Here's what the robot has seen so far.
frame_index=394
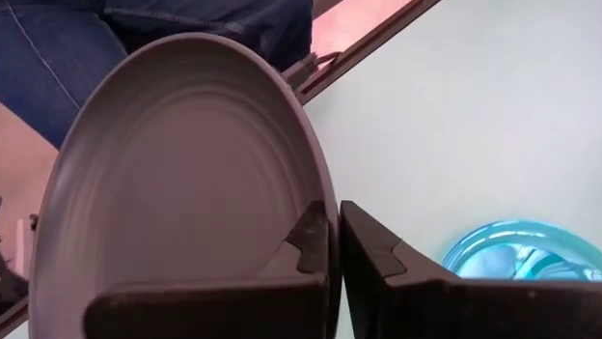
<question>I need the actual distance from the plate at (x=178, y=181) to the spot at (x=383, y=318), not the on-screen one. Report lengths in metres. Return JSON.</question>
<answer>{"result_m": 0.113}</answer>
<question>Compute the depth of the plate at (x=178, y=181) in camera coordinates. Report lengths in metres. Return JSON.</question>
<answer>{"result_m": 0.145}</answer>
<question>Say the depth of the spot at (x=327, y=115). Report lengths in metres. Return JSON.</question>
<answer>{"result_m": 0.309}</answer>
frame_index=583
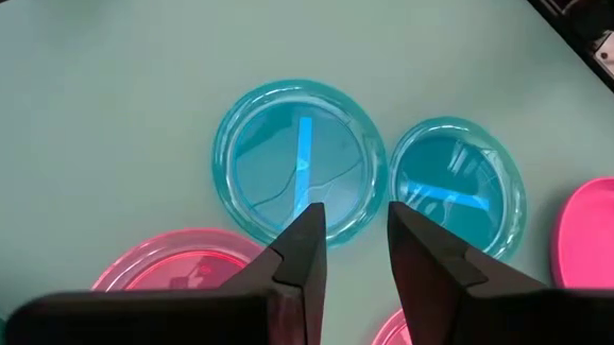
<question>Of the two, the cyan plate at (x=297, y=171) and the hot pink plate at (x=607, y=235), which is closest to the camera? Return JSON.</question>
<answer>{"result": "cyan plate"}</answer>
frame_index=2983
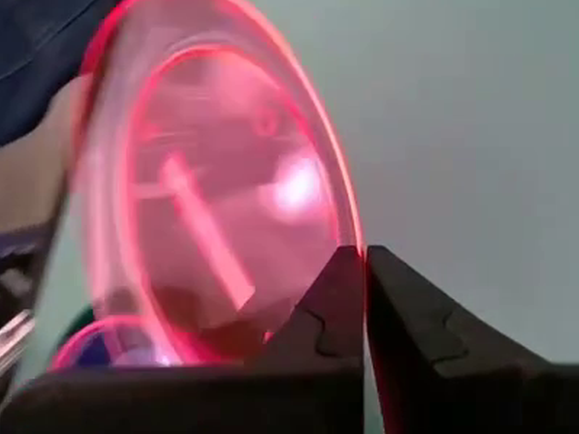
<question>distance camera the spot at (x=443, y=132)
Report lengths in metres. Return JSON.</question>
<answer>{"result_m": 0.222}</answer>
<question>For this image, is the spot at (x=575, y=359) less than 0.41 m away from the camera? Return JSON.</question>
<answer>{"result": true}</answer>
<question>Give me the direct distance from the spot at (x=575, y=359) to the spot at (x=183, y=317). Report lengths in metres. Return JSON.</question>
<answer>{"result_m": 0.171}</answer>
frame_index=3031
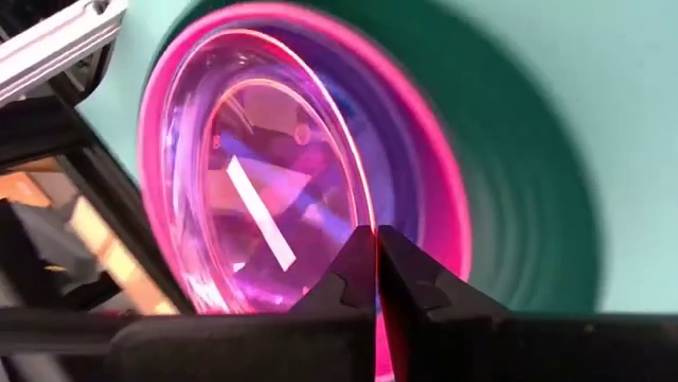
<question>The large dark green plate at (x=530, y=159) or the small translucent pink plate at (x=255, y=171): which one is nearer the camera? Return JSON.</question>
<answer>{"result": "large dark green plate"}</answer>
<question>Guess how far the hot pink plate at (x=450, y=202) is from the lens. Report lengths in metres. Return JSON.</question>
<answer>{"result_m": 0.134}</answer>
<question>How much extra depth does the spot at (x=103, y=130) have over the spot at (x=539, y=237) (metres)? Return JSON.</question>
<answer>{"result_m": 0.128}</answer>
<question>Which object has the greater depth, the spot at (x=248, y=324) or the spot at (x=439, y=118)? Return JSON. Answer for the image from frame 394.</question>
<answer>{"result": "spot at (x=439, y=118)"}</answer>
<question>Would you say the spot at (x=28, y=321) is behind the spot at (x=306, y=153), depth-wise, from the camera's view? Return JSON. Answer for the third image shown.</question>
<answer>{"result": true}</answer>
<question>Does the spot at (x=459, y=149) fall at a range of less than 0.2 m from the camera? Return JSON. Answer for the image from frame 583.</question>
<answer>{"result": false}</answer>
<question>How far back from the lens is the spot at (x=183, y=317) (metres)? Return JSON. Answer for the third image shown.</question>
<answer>{"result_m": 0.134}</answer>
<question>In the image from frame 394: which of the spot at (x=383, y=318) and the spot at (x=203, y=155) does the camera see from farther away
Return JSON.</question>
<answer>{"result": "spot at (x=203, y=155)"}</answer>
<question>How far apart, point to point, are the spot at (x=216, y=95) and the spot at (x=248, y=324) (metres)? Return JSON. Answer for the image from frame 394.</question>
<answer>{"result_m": 0.120}</answer>
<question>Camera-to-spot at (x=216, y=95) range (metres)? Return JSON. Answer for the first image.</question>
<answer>{"result_m": 0.140}</answer>
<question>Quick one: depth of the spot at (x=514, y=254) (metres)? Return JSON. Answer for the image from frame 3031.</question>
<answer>{"result_m": 0.157}</answer>
